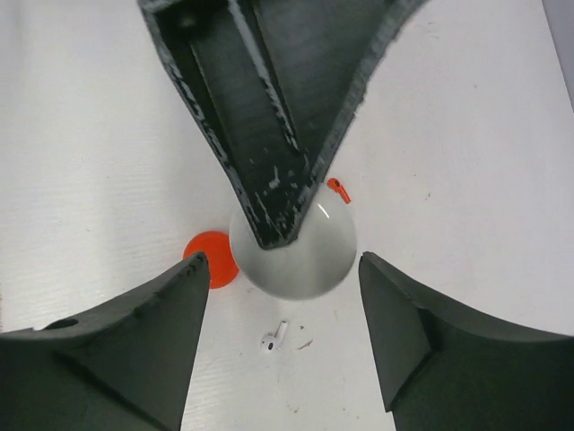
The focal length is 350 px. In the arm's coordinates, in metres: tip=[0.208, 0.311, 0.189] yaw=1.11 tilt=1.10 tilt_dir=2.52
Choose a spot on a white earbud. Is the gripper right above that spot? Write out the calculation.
White earbud: pixel (272, 341)
Where the gripper would land: (285, 259)
Error right in the picture ≈ 0.042 m, after correcting for the viewing angle (in raw pixels, the point is left of the landing spot)
Error up in the picture ≈ -0.060 m
Picture right, in the arm's axes = (cos(yaw), sin(yaw)) = (cos(1.11), sin(1.11)) = (0.445, 0.896)
Picture up, in the arm's axes = (-sin(yaw), cos(yaw)) = (-0.896, 0.445)
Move = error right · picture right + error up · picture up = 0.042 · (0.445, 0.896) + (-0.060) · (-0.896, 0.445) = (0.072, 0.011) m
Goal = tip + move = (0.208, 0.311) + (0.072, 0.011) = (0.280, 0.322) m
Distance to move = √(0.072² + 0.011²) = 0.073 m
Lined up (within 0.02 m)? 0.073 ≥ 0.02, so no
